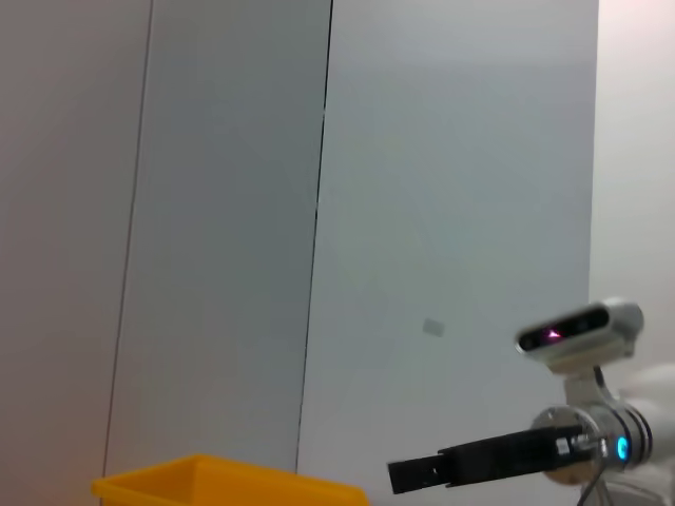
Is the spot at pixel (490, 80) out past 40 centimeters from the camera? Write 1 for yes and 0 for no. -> 1
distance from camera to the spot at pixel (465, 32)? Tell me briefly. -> Looking through the camera, the spot at pixel (465, 32) is about 98 centimeters away.
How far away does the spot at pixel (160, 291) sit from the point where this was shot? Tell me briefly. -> Relative to the camera, the spot at pixel (160, 291) sits at a depth of 69 centimeters.
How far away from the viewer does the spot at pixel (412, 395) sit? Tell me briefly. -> The camera sees the spot at pixel (412, 395) at a depth of 94 centimeters.
